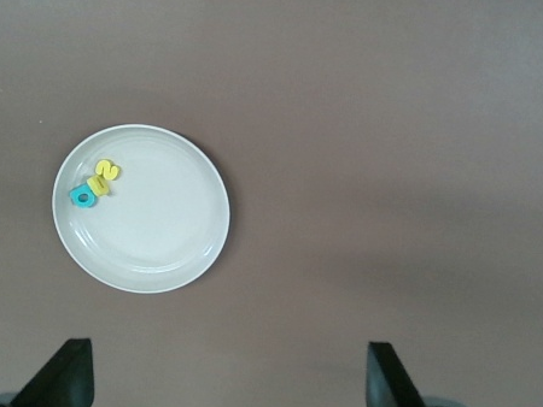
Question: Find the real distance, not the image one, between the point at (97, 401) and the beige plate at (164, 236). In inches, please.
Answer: About 10.2 in apart.

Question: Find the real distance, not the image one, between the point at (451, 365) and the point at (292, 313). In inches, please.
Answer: About 8.6 in apart.

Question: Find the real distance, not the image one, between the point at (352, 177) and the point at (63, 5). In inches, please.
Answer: About 14.4 in apart.

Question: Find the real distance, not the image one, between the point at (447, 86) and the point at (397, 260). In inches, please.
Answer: About 8.3 in apart.

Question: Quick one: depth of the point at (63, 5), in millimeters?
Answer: About 480 mm.

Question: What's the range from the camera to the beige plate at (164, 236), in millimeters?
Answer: Around 553 mm.

